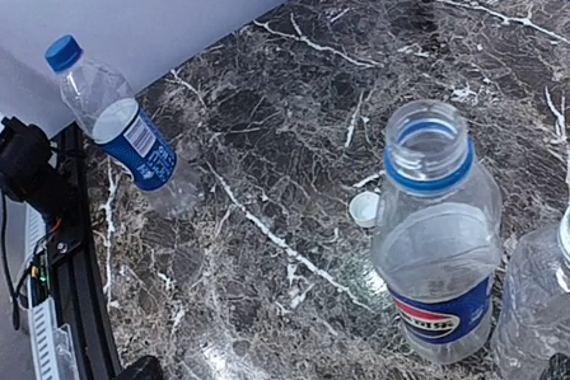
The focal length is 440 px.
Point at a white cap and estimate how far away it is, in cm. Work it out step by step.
Position in the image: (364, 205)
Edges: (360, 225), (365, 192)
Size in pixels = √((365 - 360)² + (225 - 192)²) = 33 px
True size ≈ 3.0 cm
Distance from the camera = focal length × true size / size in pixels = 440 × 3.0 / 33 = 40.0 cm
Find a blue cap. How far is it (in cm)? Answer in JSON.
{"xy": [64, 52], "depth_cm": 29.4}
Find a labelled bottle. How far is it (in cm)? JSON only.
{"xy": [437, 245], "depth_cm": 17.7}
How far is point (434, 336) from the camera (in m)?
0.25
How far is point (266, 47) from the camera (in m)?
0.63
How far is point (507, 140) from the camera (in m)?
0.41
